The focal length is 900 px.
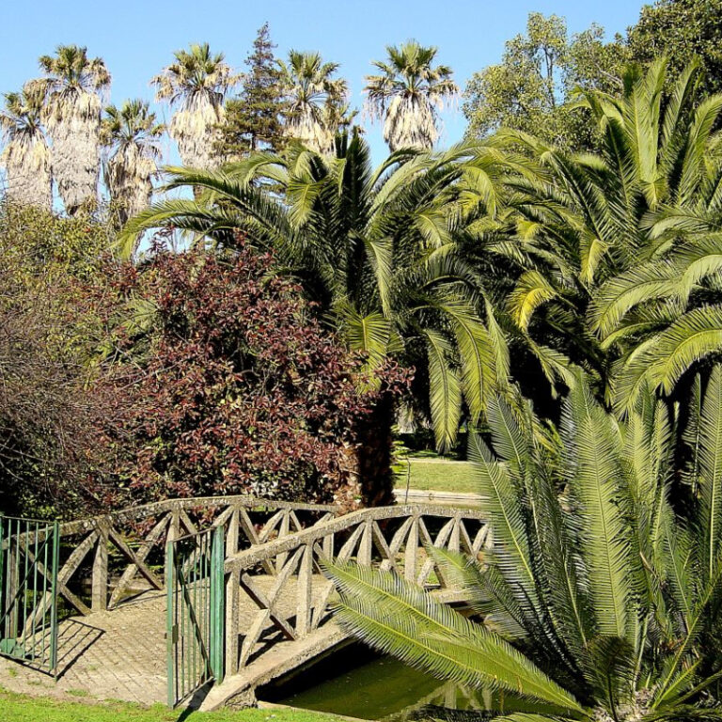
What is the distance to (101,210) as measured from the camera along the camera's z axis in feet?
74.0

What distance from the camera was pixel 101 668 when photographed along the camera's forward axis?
8.04 meters

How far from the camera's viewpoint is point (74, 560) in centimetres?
913

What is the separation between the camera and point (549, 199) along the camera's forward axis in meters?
16.5

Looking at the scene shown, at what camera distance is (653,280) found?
13188 mm

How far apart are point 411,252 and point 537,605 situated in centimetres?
955

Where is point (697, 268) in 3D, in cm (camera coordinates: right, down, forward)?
(441, -121, 1180)

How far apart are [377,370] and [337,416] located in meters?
0.89

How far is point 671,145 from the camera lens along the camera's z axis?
1538 centimetres

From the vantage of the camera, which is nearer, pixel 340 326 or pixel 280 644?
pixel 280 644

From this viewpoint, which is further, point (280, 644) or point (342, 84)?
point (342, 84)

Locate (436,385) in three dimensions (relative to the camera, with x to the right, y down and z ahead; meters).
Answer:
(1.19, 0.39, 14.16)

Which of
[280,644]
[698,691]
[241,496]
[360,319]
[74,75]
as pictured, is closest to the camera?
[698,691]

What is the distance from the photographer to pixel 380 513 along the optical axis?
35.8 feet

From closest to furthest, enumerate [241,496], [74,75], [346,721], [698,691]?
[698,691] → [346,721] → [241,496] → [74,75]

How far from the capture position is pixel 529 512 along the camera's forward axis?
23.5 ft

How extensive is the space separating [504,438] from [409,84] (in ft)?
100

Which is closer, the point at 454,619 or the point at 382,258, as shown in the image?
the point at 454,619

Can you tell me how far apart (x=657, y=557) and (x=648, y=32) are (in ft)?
87.7

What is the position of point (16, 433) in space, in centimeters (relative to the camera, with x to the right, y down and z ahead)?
(-380, 80, 991)

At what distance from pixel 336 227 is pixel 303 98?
2319 centimetres

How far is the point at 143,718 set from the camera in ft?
22.1

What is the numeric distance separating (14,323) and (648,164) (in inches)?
429
